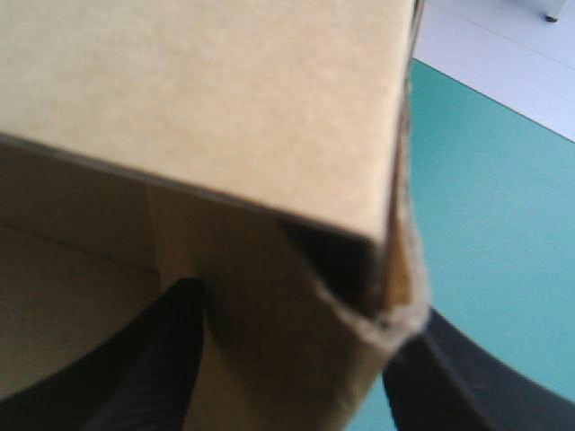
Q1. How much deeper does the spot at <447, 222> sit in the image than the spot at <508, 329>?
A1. ~4.1 cm.

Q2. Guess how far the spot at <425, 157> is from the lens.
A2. ~32.5 cm.

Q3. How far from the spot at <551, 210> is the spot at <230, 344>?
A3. ~27.2 cm.

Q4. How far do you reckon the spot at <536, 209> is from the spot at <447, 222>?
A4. ~6.7 cm.

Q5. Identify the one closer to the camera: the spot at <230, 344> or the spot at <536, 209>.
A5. The spot at <230, 344>.

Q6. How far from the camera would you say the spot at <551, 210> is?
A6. ~30.5 cm.

